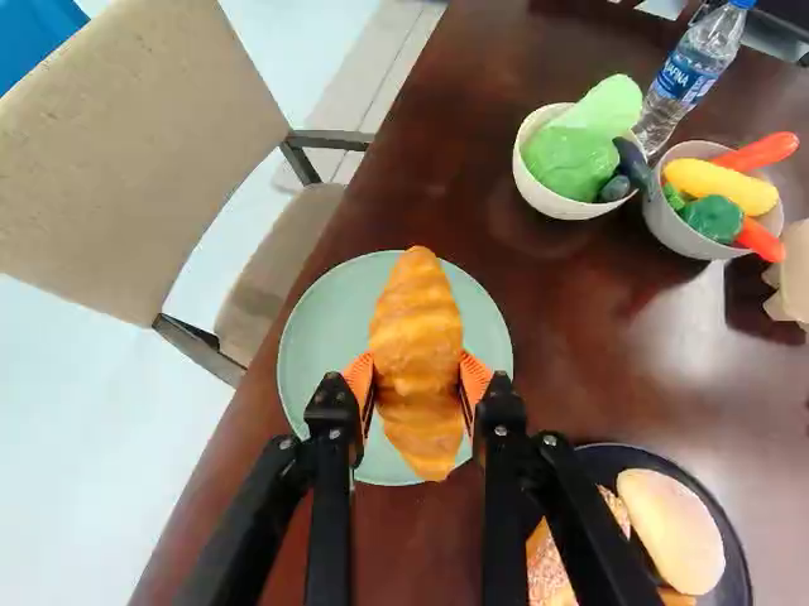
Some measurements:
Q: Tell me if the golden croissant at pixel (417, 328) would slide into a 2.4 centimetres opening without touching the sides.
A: no
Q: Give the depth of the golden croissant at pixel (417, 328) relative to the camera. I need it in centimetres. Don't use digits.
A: seventeen centimetres
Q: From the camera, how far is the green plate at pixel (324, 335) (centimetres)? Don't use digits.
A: thirty-five centimetres
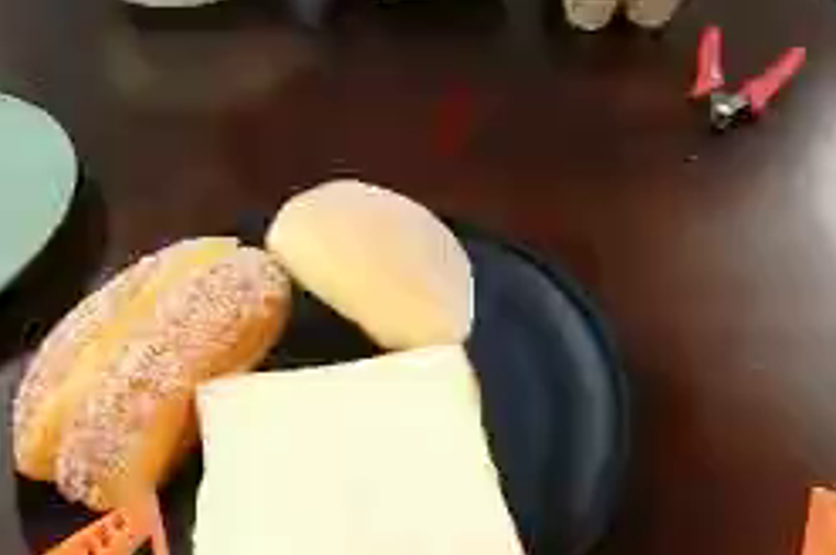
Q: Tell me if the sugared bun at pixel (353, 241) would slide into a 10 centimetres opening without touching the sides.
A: yes
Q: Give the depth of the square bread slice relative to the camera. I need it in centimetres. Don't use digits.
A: twenty-eight centimetres
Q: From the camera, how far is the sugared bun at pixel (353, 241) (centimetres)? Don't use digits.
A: thirty-six centimetres
